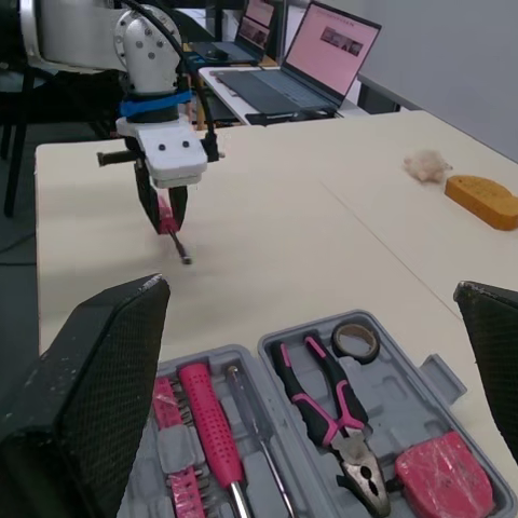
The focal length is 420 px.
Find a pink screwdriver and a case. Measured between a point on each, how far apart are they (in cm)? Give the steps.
Pink screwdriver: at (212, 425), depth: about 30.8 cm
Case: at (406, 399), depth: about 34.2 cm
Difference in the image plane: about 15.3 cm
Depth difference = 34.2 - 30.8 = 3.4 cm
Straight-line distance = sqrt(difference in the image plane^2 + depth difference^2) = sqrt(15.3^2 + 3.4^2) = 15.7 cm
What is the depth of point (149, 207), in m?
0.438
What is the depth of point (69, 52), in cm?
32.9
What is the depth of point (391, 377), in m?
0.360
